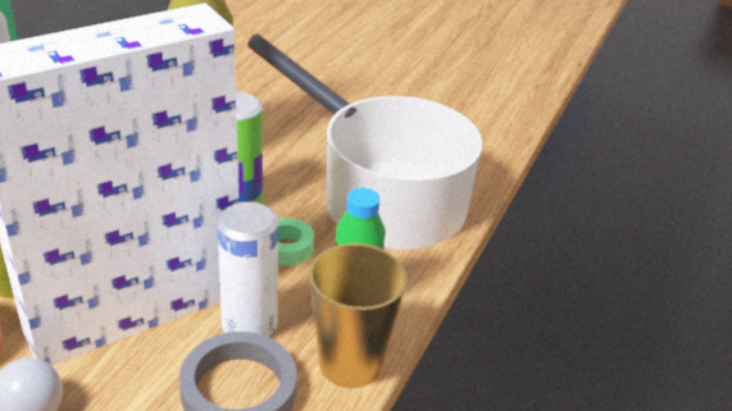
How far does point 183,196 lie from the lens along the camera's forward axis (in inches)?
28.15

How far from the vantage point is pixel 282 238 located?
90.2 centimetres

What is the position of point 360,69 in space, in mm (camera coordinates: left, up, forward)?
(8, 203, 1227)

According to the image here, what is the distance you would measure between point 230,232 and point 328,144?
9.08 inches

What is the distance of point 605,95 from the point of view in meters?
2.853

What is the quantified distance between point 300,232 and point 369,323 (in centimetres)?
23.0

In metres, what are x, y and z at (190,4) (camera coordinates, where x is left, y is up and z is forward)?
(0.187, 0.215, 0.867)

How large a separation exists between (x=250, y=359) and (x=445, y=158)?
0.371m

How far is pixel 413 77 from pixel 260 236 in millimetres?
584

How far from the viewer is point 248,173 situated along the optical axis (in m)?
0.894

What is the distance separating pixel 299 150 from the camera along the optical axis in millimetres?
1043

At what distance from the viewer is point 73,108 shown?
1.993 ft

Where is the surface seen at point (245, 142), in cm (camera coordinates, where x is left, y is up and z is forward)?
(12.8, 6.7, 86.8)

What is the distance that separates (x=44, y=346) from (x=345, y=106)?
42.6 centimetres

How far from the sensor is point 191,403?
0.685 meters

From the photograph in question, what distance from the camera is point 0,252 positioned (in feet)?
2.470

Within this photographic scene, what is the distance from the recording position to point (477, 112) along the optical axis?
3.775 feet

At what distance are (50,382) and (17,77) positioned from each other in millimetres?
255
